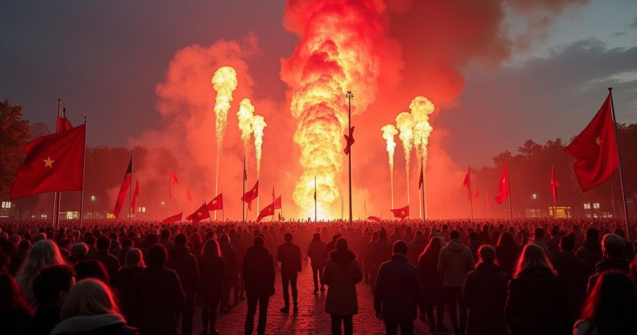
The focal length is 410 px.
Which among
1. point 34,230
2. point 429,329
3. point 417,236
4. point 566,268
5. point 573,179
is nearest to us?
point 566,268

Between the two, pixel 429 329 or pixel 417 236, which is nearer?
pixel 429 329

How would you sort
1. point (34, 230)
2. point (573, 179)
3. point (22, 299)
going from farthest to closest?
point (573, 179), point (34, 230), point (22, 299)

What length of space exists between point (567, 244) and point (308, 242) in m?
18.4

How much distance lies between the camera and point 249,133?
60406 mm

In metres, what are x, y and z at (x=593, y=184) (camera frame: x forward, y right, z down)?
(15.03, 10.11, 0.63)

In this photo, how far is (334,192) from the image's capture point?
190 feet

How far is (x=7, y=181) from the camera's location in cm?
4700

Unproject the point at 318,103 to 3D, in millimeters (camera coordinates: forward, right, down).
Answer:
(58062, 44, -9155)

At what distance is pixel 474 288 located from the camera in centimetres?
595

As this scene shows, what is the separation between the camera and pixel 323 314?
1123 cm

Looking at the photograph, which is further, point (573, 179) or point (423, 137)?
point (573, 179)

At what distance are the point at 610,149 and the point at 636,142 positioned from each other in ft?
195

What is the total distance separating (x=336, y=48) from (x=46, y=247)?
6075cm

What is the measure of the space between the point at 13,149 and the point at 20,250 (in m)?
48.3

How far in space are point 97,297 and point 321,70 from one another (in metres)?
58.7

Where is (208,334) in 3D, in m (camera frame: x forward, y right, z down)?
(9.34, -2.51, 3.82)

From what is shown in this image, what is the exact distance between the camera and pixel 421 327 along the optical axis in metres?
9.86

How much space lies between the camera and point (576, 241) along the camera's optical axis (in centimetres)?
1562

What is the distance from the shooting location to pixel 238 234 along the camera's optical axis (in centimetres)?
1336

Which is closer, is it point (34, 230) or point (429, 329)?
point (429, 329)

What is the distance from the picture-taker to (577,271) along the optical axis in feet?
22.4

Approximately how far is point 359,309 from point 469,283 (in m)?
6.53
